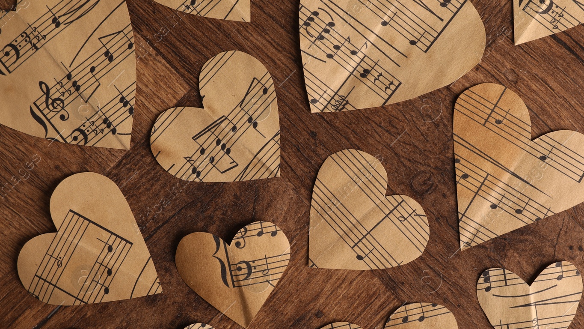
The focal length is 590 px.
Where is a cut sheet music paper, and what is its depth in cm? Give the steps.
Pixel: (514, 165)
Endpoints: (454, 131), (581, 201)
Span in the image = √((581 − 454)² + (201 − 131)²) = 145 px
Real span ≈ 4.0 cm
Distance from the camera = focal length × real span ÷ span in the image = 590 × 4.0 ÷ 145 = 16.3 cm
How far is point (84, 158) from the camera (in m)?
0.157
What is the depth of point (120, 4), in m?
0.157
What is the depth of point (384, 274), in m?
0.164
